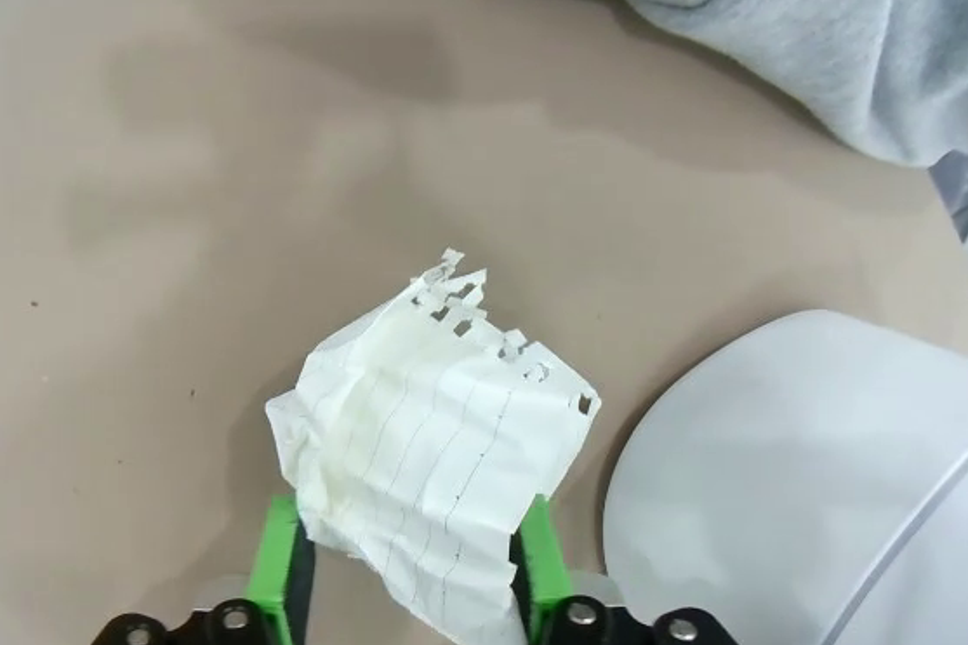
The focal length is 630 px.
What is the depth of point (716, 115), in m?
0.16
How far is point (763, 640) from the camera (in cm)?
12.1
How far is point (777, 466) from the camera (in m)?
0.14
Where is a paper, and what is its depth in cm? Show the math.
Position in the image: (424, 425)
Endpoints: (378, 570), (543, 347)
Span in the image = sqrt((543 - 378)^2 + (570 - 347)^2) = 277 px
True span ≈ 5.9 cm
Distance = focal length * true span / span in the image = 630 * 5.9 / 277 = 13.4 cm
